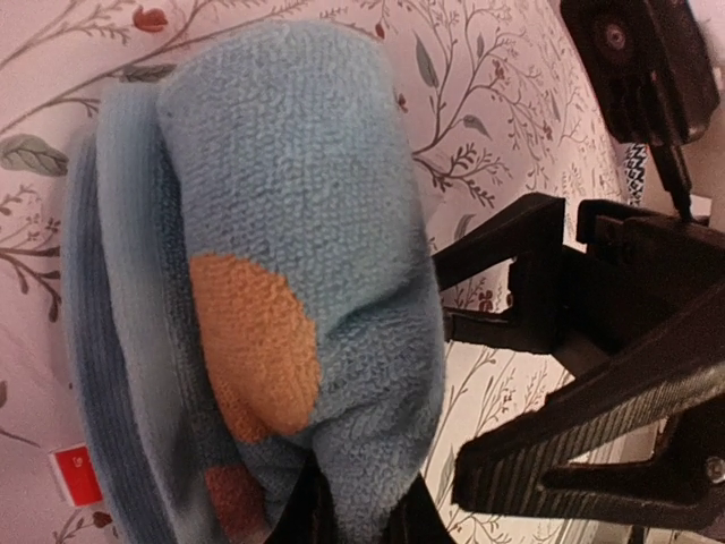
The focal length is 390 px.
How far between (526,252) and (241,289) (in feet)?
0.364

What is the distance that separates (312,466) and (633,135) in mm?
116

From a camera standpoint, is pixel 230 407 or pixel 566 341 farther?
pixel 566 341

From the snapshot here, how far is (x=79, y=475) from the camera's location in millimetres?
68

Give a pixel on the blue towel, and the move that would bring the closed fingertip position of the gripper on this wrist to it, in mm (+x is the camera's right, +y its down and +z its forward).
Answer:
(282, 227), offset (-13, -58, -31)

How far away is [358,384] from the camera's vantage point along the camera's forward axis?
66 millimetres

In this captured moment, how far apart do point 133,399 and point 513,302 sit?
13.6 cm

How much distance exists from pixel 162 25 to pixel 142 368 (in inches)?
3.90

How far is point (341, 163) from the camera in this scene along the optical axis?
65mm

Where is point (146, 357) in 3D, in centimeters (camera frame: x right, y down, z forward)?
(-4.8, 2.1, 7.7)

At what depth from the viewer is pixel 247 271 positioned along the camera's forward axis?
64mm

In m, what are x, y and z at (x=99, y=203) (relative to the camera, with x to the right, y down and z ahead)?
(-0.058, -0.014, 0.073)

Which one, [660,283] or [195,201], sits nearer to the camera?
[195,201]

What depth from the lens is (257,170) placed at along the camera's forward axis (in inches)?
2.41

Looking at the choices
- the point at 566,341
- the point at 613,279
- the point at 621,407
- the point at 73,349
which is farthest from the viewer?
the point at 566,341

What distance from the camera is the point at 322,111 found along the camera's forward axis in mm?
63

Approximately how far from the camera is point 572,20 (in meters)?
0.084

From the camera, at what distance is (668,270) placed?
0.279 ft
